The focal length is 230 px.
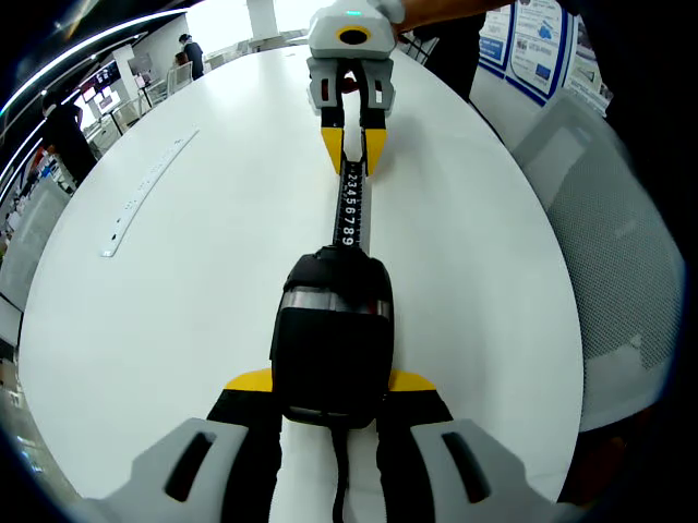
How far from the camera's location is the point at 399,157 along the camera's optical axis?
0.25m

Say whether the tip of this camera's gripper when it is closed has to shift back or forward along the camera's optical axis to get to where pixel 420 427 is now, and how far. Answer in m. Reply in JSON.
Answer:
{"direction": "back", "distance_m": 0.057}

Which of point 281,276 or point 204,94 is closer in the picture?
point 281,276

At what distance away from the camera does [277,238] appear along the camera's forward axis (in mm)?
193

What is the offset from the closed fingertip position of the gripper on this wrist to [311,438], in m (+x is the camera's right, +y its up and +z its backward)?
(-0.020, -0.054, -0.001)

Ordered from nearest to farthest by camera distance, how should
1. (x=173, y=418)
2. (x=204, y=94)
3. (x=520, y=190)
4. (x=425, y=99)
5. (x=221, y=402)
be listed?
1. (x=221, y=402)
2. (x=173, y=418)
3. (x=520, y=190)
4. (x=425, y=99)
5. (x=204, y=94)

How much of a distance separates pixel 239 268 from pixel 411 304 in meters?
0.14

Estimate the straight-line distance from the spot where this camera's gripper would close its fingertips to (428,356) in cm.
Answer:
6.6

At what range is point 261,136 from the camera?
290mm

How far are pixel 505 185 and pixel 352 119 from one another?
250 millimetres

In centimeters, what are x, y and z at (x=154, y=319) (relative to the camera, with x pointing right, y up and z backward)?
(-16.7, -5.0, -15.5)

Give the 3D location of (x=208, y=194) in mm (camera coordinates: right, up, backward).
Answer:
(-151, 84, -230)

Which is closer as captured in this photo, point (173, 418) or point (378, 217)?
point (173, 418)

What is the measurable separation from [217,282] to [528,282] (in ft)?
0.95

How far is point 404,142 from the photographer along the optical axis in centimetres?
27.1

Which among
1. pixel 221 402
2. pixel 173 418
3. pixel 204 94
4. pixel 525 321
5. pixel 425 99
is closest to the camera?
pixel 221 402

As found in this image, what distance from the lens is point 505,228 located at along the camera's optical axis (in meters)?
0.20

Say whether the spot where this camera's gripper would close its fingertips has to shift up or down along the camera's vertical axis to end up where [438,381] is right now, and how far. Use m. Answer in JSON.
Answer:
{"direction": "down", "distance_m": 0.023}

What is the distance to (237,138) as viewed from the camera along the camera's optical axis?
0.969 ft

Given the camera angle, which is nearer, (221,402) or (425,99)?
(221,402)

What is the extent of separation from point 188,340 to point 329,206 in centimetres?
17.4

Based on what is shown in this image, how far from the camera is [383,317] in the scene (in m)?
0.08

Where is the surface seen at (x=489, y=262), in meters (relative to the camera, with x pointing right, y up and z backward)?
(0.141, 0.003, -0.177)

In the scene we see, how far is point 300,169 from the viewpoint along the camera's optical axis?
242mm

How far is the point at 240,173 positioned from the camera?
245mm

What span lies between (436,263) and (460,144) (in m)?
0.24

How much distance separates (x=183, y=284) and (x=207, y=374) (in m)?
0.08
